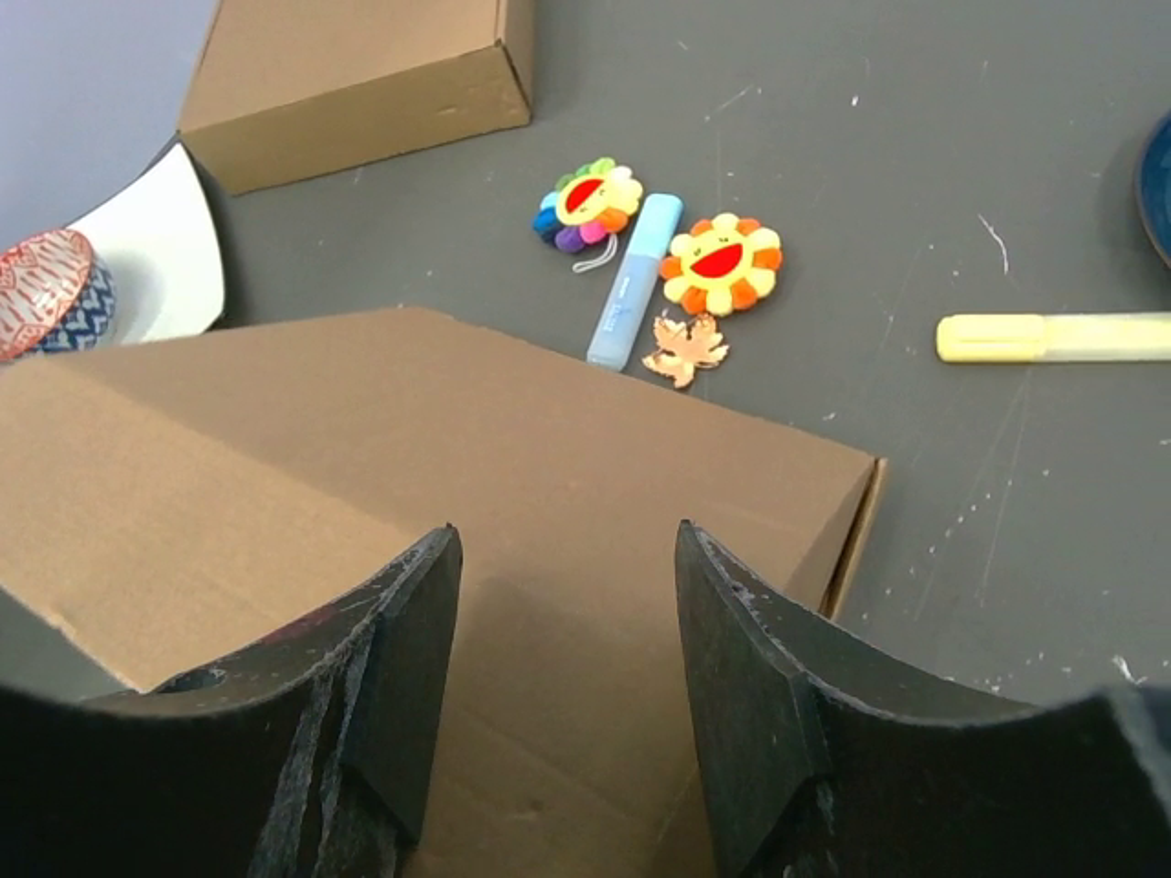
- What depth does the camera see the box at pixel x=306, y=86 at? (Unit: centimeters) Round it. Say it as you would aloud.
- Fifty centimetres.
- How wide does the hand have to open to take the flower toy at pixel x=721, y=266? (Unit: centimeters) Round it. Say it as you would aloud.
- Seven centimetres.
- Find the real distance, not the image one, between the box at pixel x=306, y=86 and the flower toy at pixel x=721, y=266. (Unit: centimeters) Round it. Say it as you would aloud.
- Thirty-three centimetres.
